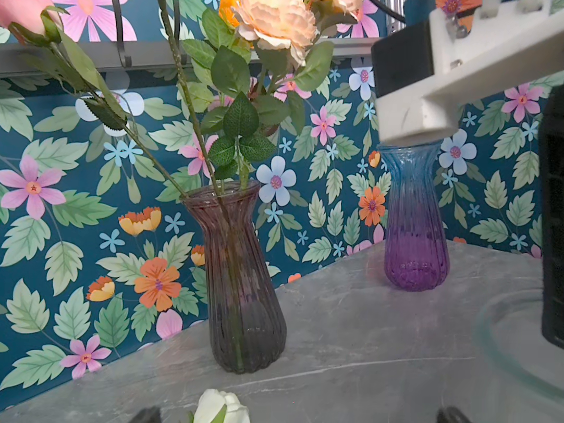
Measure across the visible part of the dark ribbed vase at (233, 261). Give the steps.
Physical span ≈ 21.0 cm
Opposite edges: (221, 195), (255, 370)
Apparent span = √((255 - 221)² + (370 - 195)²) = 178 px
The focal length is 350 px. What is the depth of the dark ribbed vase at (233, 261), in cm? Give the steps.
Distance from the camera = focal length · physical span / apparent span = 350 · 21.0 / 178 = 41.3 cm
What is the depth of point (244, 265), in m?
0.420
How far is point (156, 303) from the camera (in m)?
0.575
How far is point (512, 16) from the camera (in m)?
0.135
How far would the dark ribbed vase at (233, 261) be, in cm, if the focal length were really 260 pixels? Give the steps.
Distance from the camera = focal length · physical span / apparent span = 260 · 21.0 / 178 = 30.7 cm
